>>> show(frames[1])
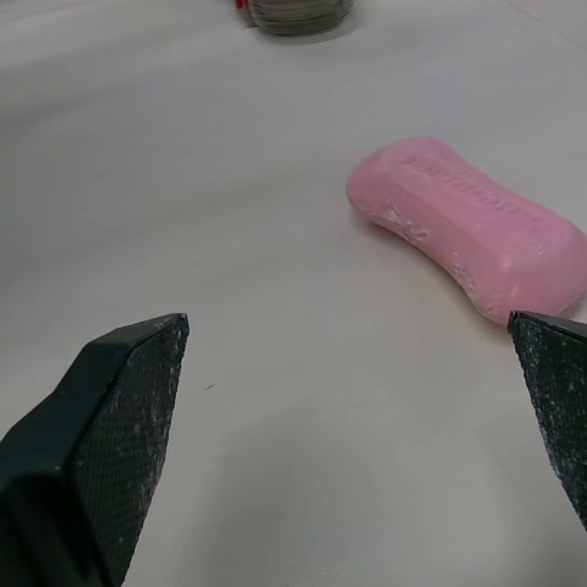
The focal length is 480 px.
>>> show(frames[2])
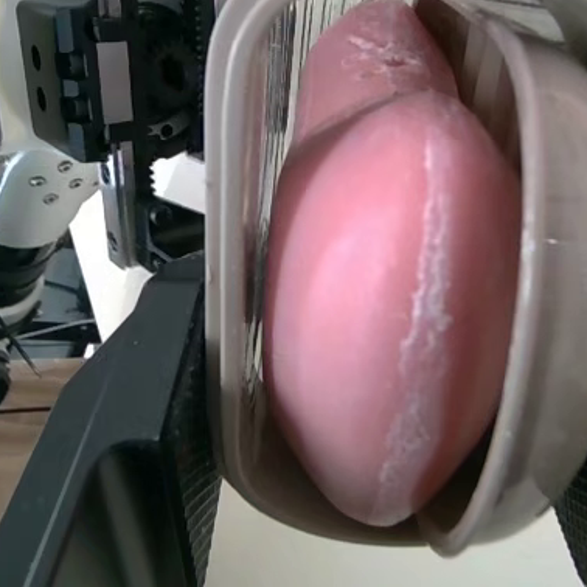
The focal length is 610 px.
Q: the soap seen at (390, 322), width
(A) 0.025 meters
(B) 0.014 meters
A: A
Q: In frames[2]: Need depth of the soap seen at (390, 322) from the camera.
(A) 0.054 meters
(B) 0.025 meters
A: A
